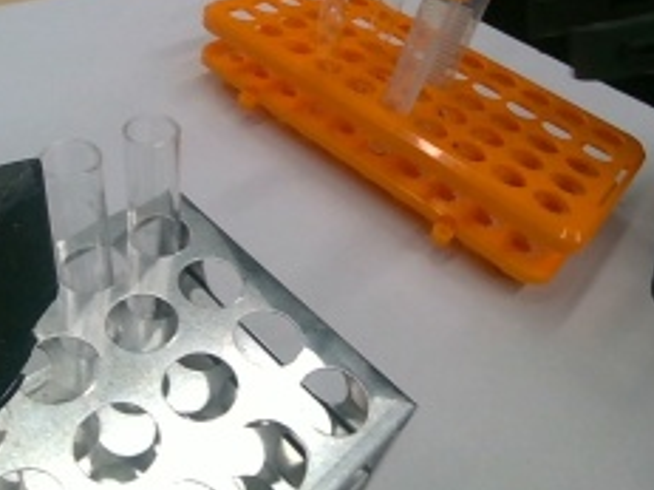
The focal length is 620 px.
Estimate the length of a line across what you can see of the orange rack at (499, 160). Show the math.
Physical span ≈ 23.9 cm
Edge pixels: (205, 10), (598, 223)
Span in pixels = sqrt((598 - 205)^2 + (223 - 10)^2) = 447 px
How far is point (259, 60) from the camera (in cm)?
35.0
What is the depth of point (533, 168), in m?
0.312
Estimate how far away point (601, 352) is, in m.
0.283
